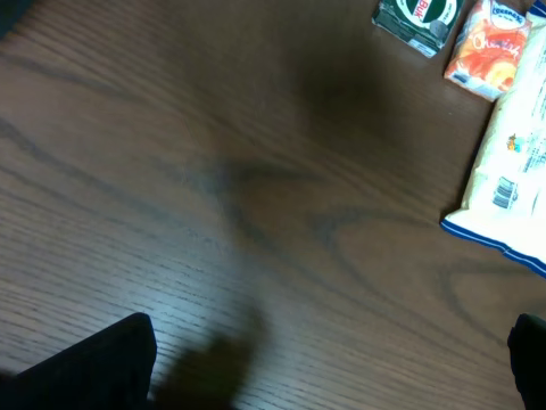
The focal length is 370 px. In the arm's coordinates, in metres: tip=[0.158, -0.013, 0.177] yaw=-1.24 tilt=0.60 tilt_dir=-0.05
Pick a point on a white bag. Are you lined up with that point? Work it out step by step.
White bag: pixel (535, 212)
Spot straight below the gripper: (264, 273)
Offset right in the picture ≈ 0.208 m
Offset up in the picture ≈ 0.049 m
Picture right, in the arm's axes = (cos(yaw), sin(yaw)) = (cos(-1.24), sin(-1.24)) = (0.325, -0.946)
Picture up, in the arm's axes = (-sin(yaw), cos(yaw)) = (0.946, 0.325)
Move = offset right × picture right + offset up × picture up = 0.208 × (0.325, -0.946) + 0.049 × (0.946, 0.325) = (0.114, -0.181) m
Target = tip + move = (0.158, -0.013) + (0.114, -0.181) = (0.272, -0.194) m
Length of the move = √(0.114² + (-0.181)²) = 0.214 m
Lined up (within 0.02 m)? 0.214 ≥ 0.02, so no
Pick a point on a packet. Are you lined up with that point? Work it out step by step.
Packet: pixel (491, 39)
Spot straight below the gripper: (264, 273)
Offset right in the picture ≈ 0.175 m
Offset up in the picture ≈ 0.190 m
Picture right, in the arm's axes = (cos(yaw), sin(yaw)) = (cos(-1.24), sin(-1.24)) = (0.325, -0.946)
Picture up, in the arm's axes = (-sin(yaw), cos(yaw)) = (0.946, 0.325)
Move = offset right × picture right + offset up × picture up = 0.175 × (0.325, -0.946) + 0.190 × (0.946, 0.325) = (0.237, -0.104) m
Target = tip + move = (0.158, -0.013) + (0.237, -0.104) = (0.395, -0.117) m
Length of the move = √(0.237² + (-0.104)²) = 0.259 m
Lined up (within 0.02 m)? 0.259 ≥ 0.02, so no
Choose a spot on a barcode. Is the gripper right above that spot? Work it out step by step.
Barcode: pixel (504, 193)
Spot straight below the gripper: (264, 273)
Offset right in the picture ≈ 0.185 m
Offset up in the picture ≈ 0.064 m
Picture right, in the arm's axes = (cos(yaw), sin(yaw)) = (cos(-1.24), sin(-1.24)) = (0.325, -0.946)
Picture up, in the arm's axes = (-sin(yaw), cos(yaw)) = (0.946, 0.325)
Move = offset right × picture right + offset up × picture up = 0.185 × (0.325, -0.946) + 0.064 × (0.946, 0.325) = (0.121, -0.154) m
Target = tip + move = (0.158, -0.013) + (0.121, -0.154) = (0.279, -0.167) m
Length of the move = √(0.121² + (-0.154)²) = 0.196 m
Lined up (within 0.02 m)? 0.196 ≥ 0.02, so no
